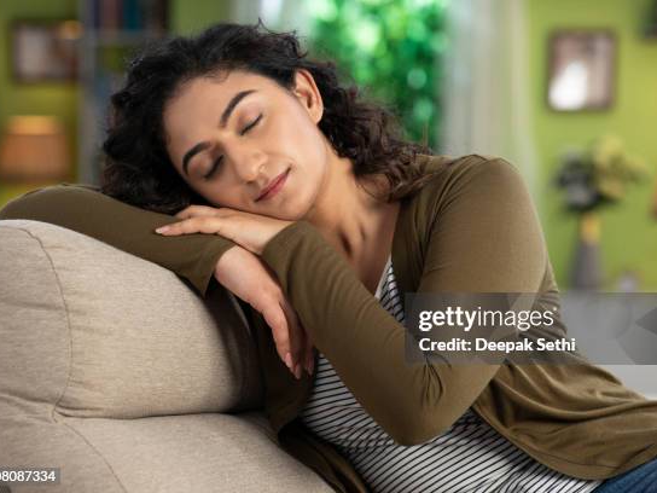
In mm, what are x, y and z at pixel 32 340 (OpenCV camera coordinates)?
(-373, 118, 1343)

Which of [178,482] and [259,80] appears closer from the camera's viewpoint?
[178,482]

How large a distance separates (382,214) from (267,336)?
0.26m

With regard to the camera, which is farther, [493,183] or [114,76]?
[114,76]

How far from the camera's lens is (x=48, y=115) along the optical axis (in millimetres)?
6441

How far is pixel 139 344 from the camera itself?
1418 mm

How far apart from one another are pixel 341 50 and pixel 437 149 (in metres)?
0.75

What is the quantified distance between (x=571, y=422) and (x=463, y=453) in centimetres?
16

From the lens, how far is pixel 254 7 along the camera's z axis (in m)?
5.68

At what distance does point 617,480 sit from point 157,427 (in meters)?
0.63

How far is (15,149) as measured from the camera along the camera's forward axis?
19.9ft

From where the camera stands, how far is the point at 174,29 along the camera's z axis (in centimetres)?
609

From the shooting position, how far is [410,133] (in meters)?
5.68

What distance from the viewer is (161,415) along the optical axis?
1.48m

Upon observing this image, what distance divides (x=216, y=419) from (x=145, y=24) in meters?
4.91

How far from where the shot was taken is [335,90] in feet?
5.94

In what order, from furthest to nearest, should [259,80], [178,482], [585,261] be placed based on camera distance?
1. [585,261]
2. [259,80]
3. [178,482]

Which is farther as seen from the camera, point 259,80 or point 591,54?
point 591,54

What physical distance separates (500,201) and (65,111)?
535cm

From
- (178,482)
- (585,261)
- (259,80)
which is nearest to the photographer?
(178,482)

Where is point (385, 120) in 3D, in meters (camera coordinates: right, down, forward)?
(0.10, -0.22, 1.83)

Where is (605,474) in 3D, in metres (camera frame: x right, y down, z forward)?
(0.38, 0.31, 1.45)

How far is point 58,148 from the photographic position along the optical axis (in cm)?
611
